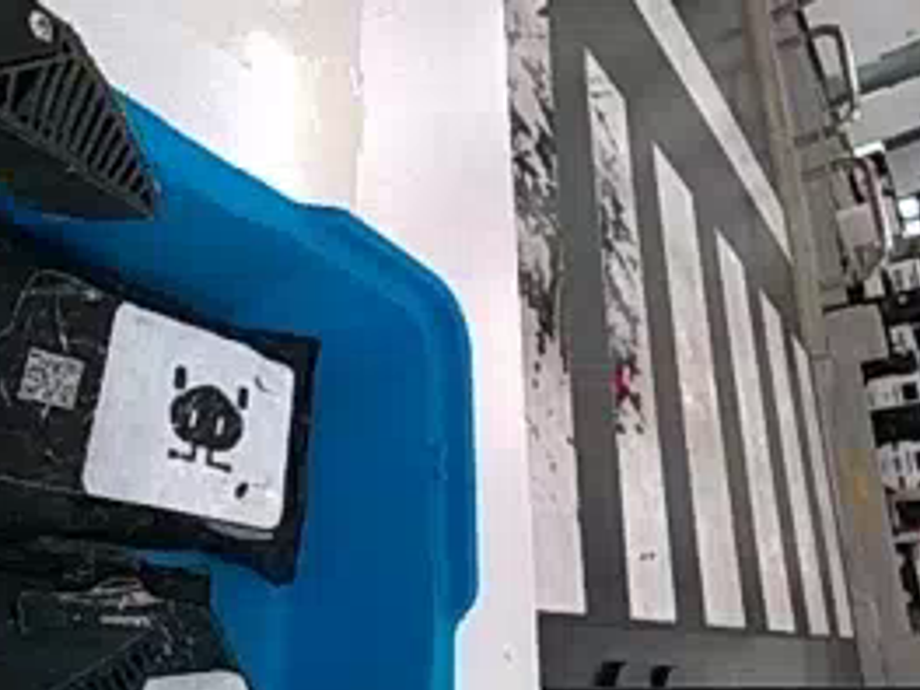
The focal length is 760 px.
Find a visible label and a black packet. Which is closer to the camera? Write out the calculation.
Visible label: at (190, 429), depth ≈ 22.3 cm
Black packet: at (89, 415), depth ≈ 20.0 cm
Comparison: 20.0 < 22.3
Closer: black packet
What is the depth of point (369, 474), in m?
0.280
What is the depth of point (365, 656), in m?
0.261
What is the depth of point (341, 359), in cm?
29.1
